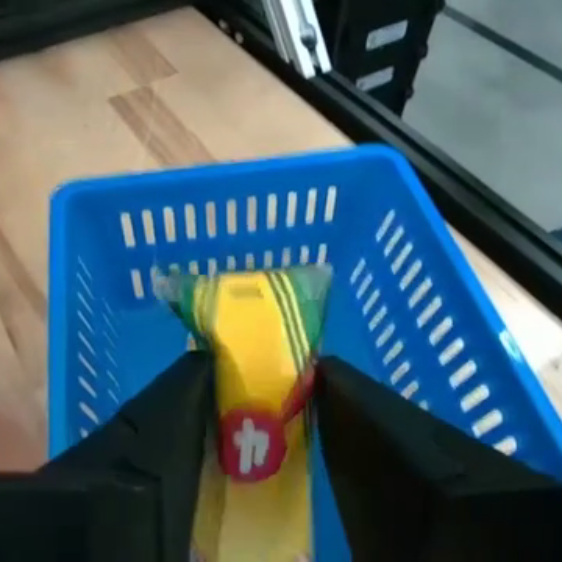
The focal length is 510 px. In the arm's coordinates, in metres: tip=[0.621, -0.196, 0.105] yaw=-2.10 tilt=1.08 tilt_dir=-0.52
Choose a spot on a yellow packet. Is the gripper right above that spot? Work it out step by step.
Yellow packet: at (252, 337)
Going straight down, the gripper lands at: (257, 373)
Gap right in the image ≈ -0.002 m
Gap up in the image ≈ -0.003 m
Image right, in the arm's axes = (cos(yaw), sin(yaw)) = (cos(-2.10), sin(-2.10)) = (-0.505, -0.863)
Image up, in the arm's axes = (-sin(yaw), cos(yaw)) = (0.863, -0.505)
Move = gap right × image right + gap up × image up = -0.002 × (-0.505, -0.863) + (-0.003) × (0.863, -0.505) = (-0.002, 0.003) m
Target = tip + move = (0.621, -0.196) + (-0.002, 0.003) = (0.619, -0.193) m
Length of the move = √((-0.002)² + 0.003²) = 0.004 m
Lined up (within 0.02 m)? 0.004 < 0.02, so yes
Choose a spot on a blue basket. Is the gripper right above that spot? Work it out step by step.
Blue basket: at (441, 375)
Going straight down, the gripper lands at: (257, 373)
Gap right in the image ≈ 0.055 m
Gap up in the image ≈ 0.017 m
Image right, in the arm's axes = (cos(yaw), sin(yaw)) = (cos(-2.10), sin(-2.10)) = (-0.505, -0.863)
Image up, in the arm's axes = (-sin(yaw), cos(yaw)) = (0.863, -0.505)
Move = gap right × image right + gap up × image up = 0.055 × (-0.505, -0.863) + 0.017 × (0.863, -0.505) = (-0.013, -0.056) m
Target = tip + move = (0.621, -0.196) + (-0.013, -0.056) = (0.608, -0.252) m
Length of the move = √((-0.013)² + (-0.056)²) = 0.057 m
Lined up (within 0.02 m)? 0.057 ≥ 0.02, so no
